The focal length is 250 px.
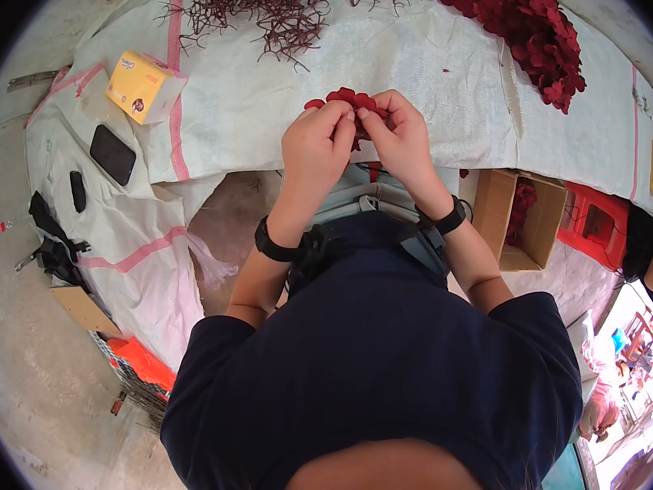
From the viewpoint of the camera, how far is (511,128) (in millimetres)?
300

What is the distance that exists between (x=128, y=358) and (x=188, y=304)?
317mm

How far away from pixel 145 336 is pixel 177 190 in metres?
0.458

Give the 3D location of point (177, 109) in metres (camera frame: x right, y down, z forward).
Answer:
(-0.259, -0.236, 0.330)

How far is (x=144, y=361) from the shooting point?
617 millimetres

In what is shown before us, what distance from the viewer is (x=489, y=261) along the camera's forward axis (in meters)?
0.276

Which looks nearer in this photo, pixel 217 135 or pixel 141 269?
pixel 217 135

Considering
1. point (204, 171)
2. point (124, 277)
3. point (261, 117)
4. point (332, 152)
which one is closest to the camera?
point (332, 152)

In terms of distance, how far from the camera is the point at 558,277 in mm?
1054

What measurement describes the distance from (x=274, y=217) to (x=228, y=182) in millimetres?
903

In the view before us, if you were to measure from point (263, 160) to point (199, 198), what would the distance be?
0.396m

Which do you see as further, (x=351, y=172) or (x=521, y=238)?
(x=521, y=238)

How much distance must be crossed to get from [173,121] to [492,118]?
53.0cm

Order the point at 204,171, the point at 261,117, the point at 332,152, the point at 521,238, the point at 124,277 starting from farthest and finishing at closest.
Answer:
the point at 521,238, the point at 124,277, the point at 204,171, the point at 261,117, the point at 332,152

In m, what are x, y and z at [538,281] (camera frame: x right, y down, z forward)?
(1.263, 0.208, 1.084)

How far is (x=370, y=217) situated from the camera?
0.367 m

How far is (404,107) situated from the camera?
0.203 meters

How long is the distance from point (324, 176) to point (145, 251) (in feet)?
2.028

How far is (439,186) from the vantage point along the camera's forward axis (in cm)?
24.4

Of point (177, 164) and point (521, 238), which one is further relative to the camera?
point (521, 238)

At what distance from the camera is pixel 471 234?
26.4 centimetres

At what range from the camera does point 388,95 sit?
0.206 m

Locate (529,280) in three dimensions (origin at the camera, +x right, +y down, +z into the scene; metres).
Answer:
(1.162, 0.196, 1.073)
